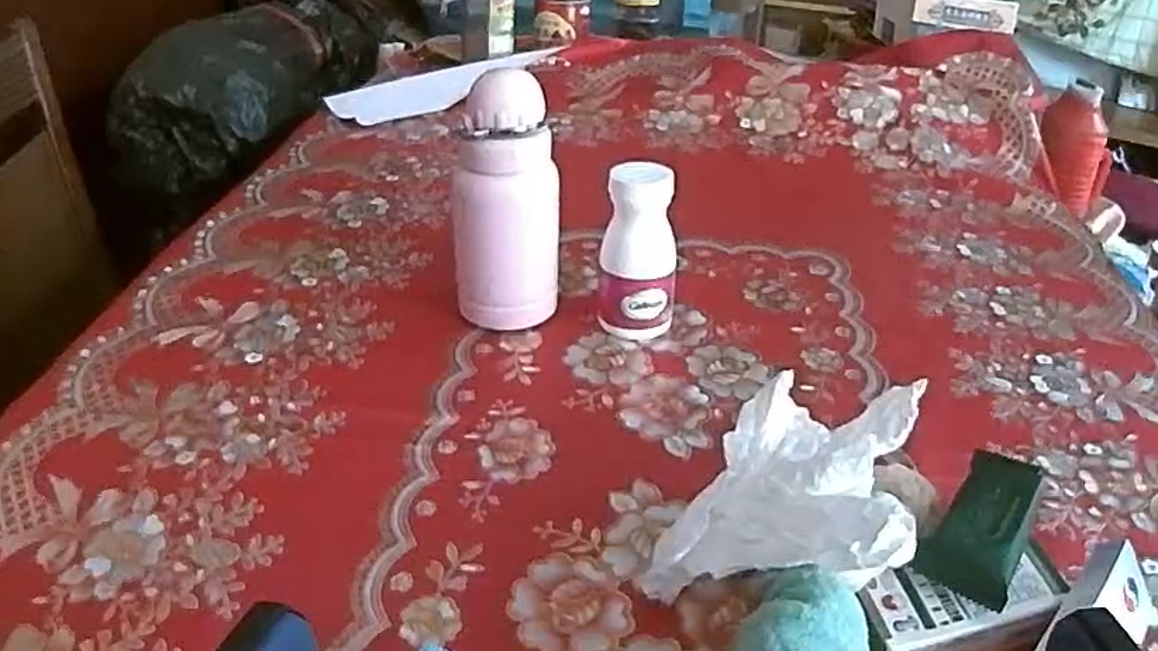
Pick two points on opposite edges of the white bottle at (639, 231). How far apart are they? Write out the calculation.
Real span: about 11.6 cm
Edges: (635, 340), (642, 161)
Apparent span = sqrt((642 - 635)^2 + (340 - 161)^2) = 179 px
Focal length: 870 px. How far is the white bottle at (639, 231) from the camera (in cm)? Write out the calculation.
Depth = focal length * real span / apparent span = 870 * 11.6 / 179 = 56.4 cm
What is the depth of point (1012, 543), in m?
0.362
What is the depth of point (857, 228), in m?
0.752
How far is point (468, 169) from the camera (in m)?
0.508
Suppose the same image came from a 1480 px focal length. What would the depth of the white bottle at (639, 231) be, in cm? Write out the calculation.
Depth = focal length * real span / apparent span = 1480 * 11.6 / 179 = 95.9 cm
